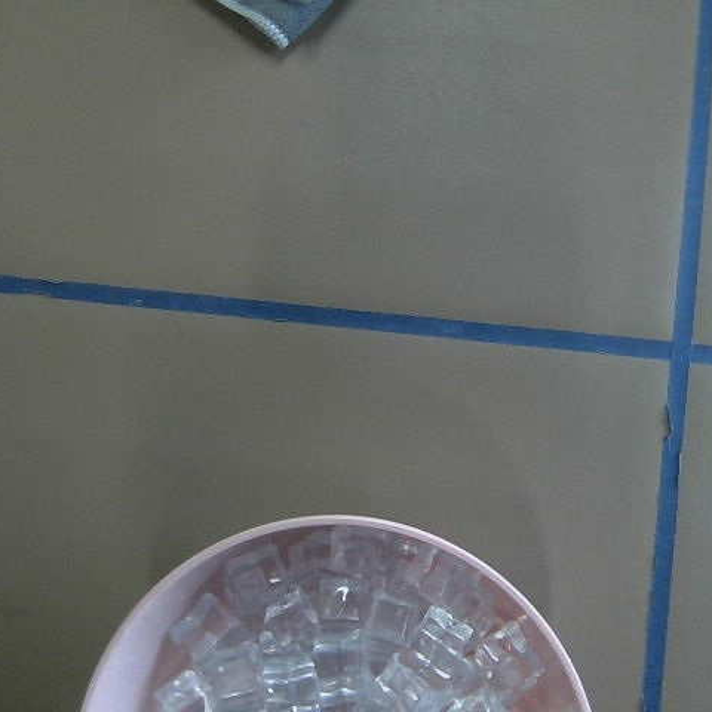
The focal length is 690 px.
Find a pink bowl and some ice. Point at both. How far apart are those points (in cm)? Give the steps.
Pink bowl: pixel (138, 659), depth: about 28.9 cm
Ice: pixel (208, 622), depth: about 30.8 cm
Gap across the image: about 2.5 cm
Depth gap = 30.8 - 28.9 = 1.9 cm
Total distance = sqrt(gap across the image^2 + depth gap^2) = sqrt(2.5^2 + 1.9^2) = 3.1 cm
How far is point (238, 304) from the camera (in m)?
0.37
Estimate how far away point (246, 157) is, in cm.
37.2
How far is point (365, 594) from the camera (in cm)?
30.5
